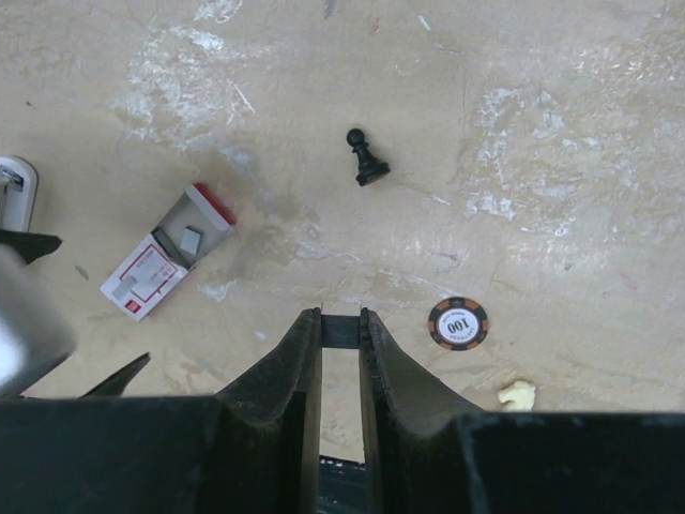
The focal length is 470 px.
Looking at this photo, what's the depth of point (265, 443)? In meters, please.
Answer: 0.045 m, roughly.
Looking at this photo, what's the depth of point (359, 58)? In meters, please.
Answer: 0.265 m, roughly.
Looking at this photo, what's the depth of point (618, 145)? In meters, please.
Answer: 0.254 m, roughly.
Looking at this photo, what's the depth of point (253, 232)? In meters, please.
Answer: 0.320 m, roughly.
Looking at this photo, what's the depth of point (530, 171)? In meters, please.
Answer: 0.268 m, roughly.
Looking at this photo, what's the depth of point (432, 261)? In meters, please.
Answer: 0.301 m, roughly.
